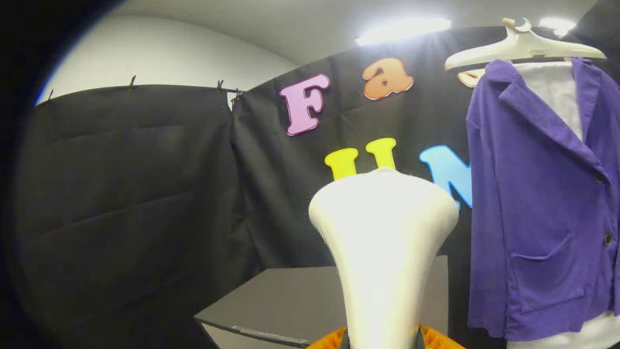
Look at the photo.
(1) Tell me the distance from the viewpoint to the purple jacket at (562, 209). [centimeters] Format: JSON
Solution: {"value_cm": 25.4}
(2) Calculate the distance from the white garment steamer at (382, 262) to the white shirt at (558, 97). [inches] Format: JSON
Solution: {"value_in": 18.5}
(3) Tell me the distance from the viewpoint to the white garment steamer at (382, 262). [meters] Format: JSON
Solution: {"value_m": 0.111}
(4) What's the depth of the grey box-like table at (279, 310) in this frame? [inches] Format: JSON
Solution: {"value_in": 17.2}
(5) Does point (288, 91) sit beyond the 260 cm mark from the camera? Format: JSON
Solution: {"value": false}
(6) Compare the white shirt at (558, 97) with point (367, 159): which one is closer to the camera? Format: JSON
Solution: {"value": "white shirt at (558, 97)"}
